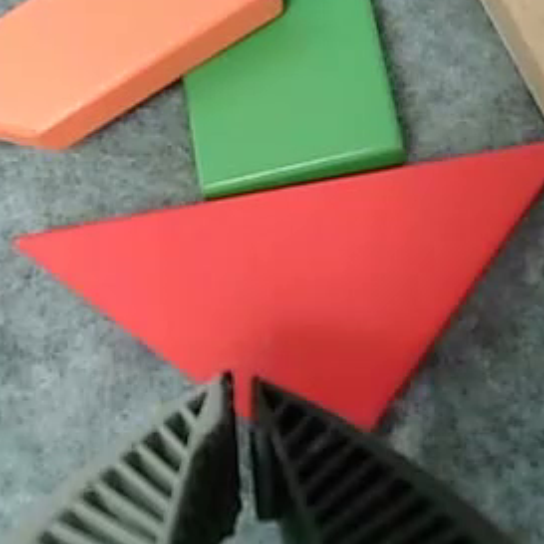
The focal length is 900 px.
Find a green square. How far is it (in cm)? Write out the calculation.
Location: (287, 108)
Edge pixels: (187, 104), (383, 65)
Size in the image = √((383 - 187)² + (104 - 65)²) = 200 px
Actual size ≈ 3.6 cm
Distance = focal length · actual size / size in the image = 900 · 3.6 / 200 = 16.2 cm
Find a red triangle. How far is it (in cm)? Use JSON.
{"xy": [313, 287], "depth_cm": 15.0}
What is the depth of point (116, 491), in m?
0.11
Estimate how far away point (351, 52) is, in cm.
16.2
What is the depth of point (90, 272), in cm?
15.5
